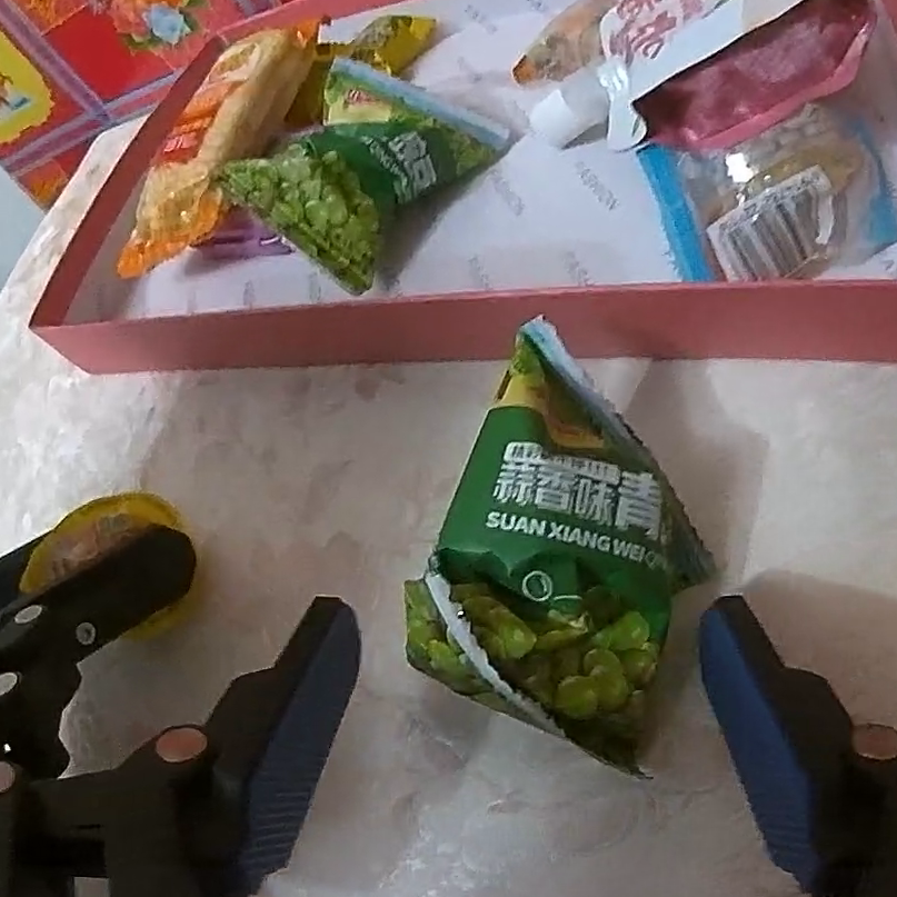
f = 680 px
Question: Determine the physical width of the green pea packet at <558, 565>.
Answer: The green pea packet at <558, 565>: about 4.2 cm.

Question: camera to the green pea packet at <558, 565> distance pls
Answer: 10.2 cm.

